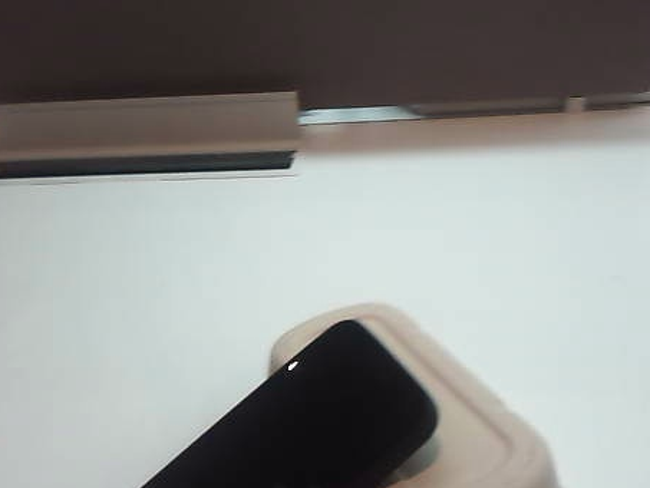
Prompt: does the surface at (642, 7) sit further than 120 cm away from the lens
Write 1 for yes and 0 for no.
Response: 0

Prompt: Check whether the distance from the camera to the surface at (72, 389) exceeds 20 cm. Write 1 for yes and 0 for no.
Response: 1

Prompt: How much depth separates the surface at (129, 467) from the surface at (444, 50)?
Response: 39.3 cm.

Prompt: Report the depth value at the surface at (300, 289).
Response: 48.6 cm.

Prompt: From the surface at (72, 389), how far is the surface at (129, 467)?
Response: 8.5 cm.

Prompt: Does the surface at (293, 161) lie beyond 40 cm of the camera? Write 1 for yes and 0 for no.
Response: 1

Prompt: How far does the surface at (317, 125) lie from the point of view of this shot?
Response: 81.6 cm.

